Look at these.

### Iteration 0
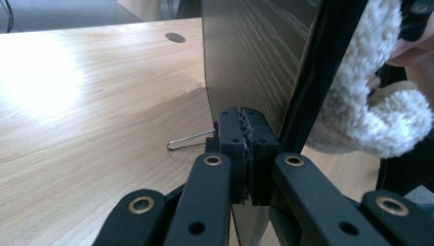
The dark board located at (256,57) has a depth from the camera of 0.122 m.
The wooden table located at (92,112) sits 0.302 m from the camera.
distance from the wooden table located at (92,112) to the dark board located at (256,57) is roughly 0.263 m
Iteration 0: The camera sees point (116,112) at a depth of 0.315 m.
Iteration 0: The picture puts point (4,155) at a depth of 0.227 m.

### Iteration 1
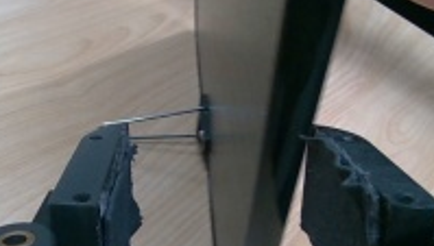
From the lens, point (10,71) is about 0.314 m away.
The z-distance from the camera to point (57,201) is 0.075 m.
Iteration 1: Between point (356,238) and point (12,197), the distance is 0.210 m.
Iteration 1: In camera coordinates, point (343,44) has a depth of 0.527 m.
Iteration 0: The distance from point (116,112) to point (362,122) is 0.298 m.
